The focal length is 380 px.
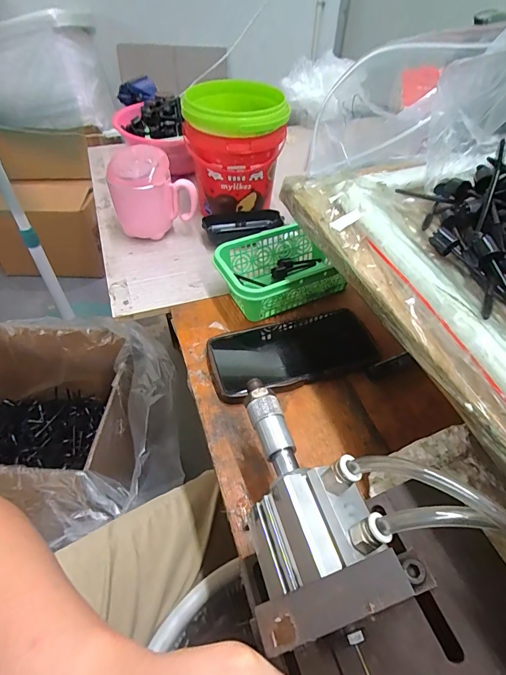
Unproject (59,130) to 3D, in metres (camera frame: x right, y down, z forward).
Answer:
(-0.649, -0.694, 1.266)

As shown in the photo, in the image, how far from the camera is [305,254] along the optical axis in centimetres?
48.4

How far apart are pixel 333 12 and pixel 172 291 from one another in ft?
5.14

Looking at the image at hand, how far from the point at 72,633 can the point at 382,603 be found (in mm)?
138

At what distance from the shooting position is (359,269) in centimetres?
27.4

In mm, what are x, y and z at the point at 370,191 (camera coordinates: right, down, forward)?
(99, -123, 317)

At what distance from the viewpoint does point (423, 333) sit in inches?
8.90

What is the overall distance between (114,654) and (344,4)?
5.991 feet

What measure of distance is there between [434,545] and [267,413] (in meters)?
0.13

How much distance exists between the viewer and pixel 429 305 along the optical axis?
23.1cm

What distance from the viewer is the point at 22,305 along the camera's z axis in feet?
5.05

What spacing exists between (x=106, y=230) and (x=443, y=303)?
1.525 feet

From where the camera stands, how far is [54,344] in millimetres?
790

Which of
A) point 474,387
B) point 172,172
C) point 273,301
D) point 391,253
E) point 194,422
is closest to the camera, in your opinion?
point 474,387

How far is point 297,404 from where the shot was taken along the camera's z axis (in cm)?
35.4

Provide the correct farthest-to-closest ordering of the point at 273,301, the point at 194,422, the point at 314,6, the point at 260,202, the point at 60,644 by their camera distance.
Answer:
the point at 314,6, the point at 194,422, the point at 260,202, the point at 273,301, the point at 60,644

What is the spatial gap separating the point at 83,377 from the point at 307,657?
0.80 m

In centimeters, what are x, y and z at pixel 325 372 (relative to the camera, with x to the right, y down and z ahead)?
(7.0, 3.4, 36.5)

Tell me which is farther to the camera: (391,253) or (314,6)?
(314,6)

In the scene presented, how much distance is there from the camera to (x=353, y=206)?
0.31 m

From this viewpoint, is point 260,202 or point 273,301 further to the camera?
point 260,202

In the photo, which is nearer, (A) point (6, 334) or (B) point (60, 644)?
(B) point (60, 644)
